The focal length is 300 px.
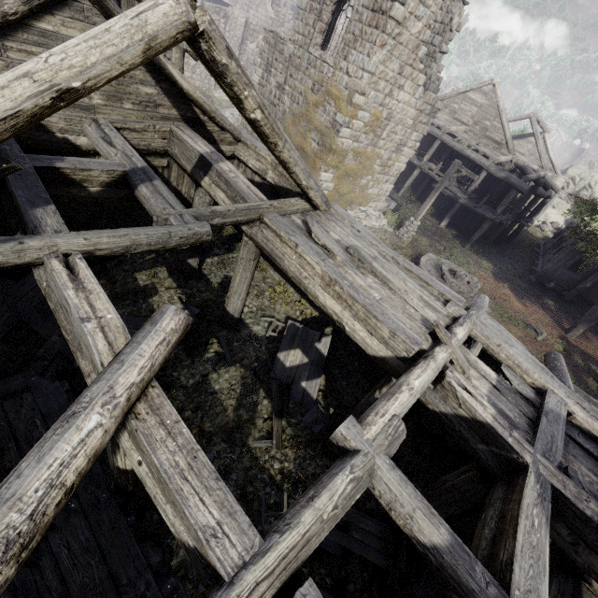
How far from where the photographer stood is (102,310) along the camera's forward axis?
3633mm

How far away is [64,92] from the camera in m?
3.16

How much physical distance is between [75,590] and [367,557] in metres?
5.23

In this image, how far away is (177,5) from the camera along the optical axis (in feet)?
11.0

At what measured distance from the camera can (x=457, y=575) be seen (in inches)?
116

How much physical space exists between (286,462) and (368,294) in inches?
188

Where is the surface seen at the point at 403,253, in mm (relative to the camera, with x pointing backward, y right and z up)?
(-16500, 5749, 2501)

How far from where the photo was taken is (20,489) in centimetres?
203

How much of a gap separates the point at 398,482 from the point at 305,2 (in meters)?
18.8

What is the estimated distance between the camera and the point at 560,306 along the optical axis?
18672 mm

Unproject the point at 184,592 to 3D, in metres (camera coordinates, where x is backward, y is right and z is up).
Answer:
(-5.68, -2.17, -5.58)

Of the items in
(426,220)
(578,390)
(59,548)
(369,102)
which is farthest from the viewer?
(426,220)

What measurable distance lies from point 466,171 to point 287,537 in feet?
56.8

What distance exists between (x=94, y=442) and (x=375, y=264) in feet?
19.4

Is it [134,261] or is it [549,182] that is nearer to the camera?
[134,261]

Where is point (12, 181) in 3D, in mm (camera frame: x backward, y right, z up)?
(-4582, -4389, 1797)

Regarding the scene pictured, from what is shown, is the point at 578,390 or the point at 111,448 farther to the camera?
the point at 578,390

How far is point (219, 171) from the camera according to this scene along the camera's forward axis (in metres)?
7.45

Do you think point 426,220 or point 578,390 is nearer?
point 578,390

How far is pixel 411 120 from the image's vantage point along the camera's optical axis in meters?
15.0

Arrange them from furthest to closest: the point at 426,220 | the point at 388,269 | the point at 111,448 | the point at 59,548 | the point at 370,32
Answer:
1. the point at 426,220
2. the point at 370,32
3. the point at 388,269
4. the point at 59,548
5. the point at 111,448

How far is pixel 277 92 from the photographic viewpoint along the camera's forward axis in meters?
16.1

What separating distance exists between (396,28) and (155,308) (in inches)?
526
